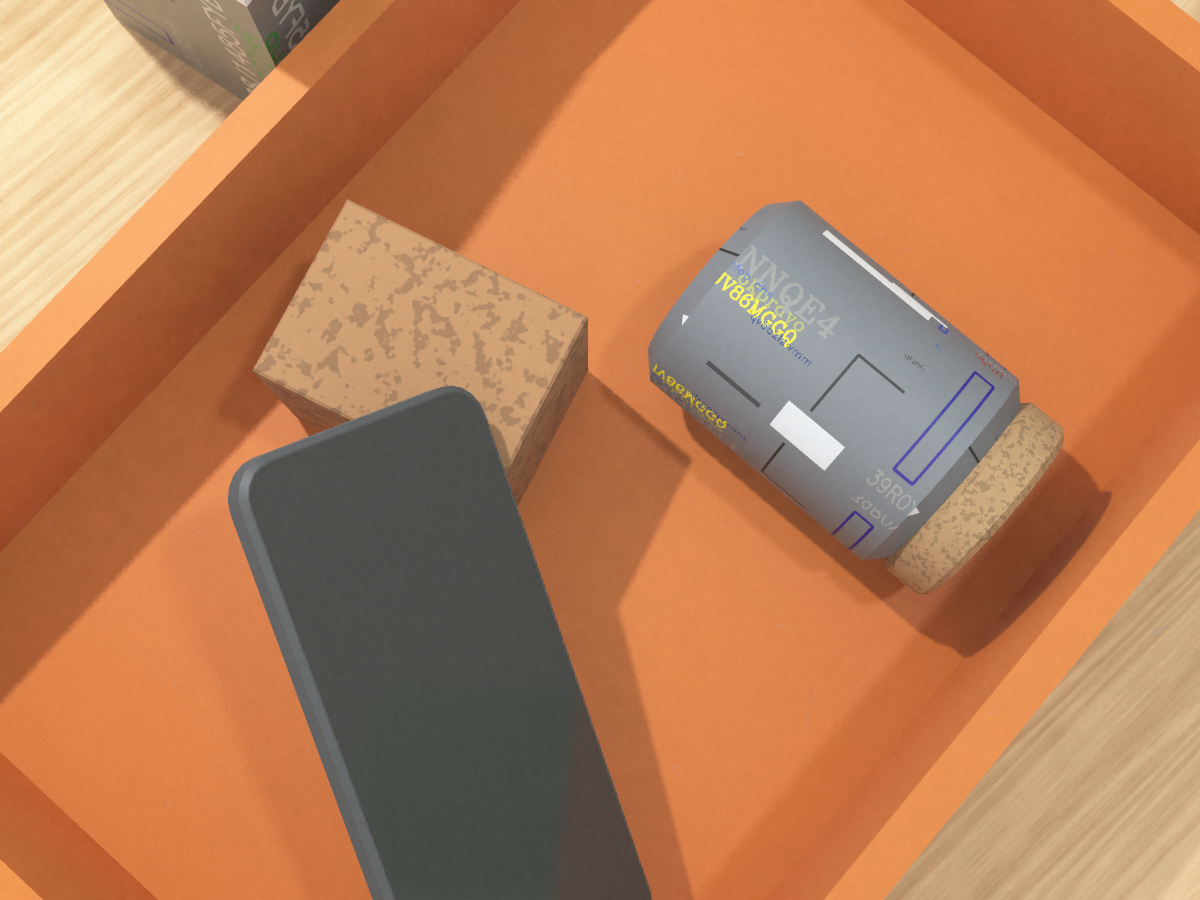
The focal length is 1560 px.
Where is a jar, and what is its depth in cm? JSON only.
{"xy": [852, 396], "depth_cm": 41.2}
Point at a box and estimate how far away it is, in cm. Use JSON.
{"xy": [424, 336], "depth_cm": 41.4}
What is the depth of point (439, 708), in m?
0.378
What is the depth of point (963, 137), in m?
0.494
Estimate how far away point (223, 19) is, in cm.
42.3
